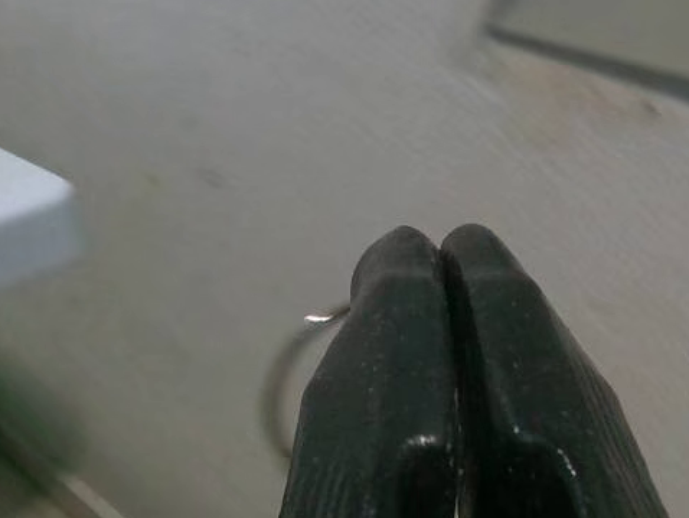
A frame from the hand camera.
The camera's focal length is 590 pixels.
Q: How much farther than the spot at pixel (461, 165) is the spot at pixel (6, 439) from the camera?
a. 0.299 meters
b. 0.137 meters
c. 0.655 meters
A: c
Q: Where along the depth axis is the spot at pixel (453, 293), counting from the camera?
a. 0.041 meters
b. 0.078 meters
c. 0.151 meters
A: b
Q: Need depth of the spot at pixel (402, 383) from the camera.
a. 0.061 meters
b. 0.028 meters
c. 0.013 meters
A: a
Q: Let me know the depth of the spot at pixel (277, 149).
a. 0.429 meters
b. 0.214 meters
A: a
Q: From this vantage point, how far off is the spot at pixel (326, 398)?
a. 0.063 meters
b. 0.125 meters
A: a
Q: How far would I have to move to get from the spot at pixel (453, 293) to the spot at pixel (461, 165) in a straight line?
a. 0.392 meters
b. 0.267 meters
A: b
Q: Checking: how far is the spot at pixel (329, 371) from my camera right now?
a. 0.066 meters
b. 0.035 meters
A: a
